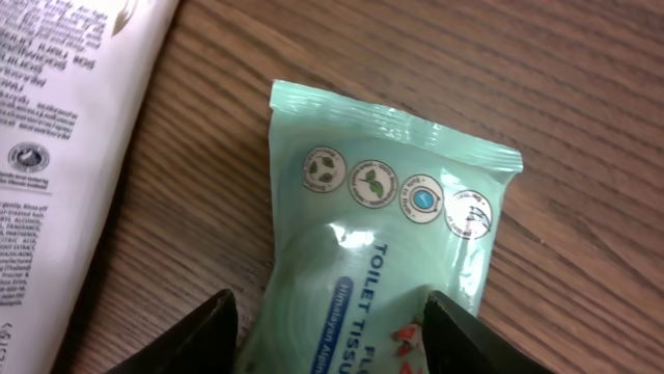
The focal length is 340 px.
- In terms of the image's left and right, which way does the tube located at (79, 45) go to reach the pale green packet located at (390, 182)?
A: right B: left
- A
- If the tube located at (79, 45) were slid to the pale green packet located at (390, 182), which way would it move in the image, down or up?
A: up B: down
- B
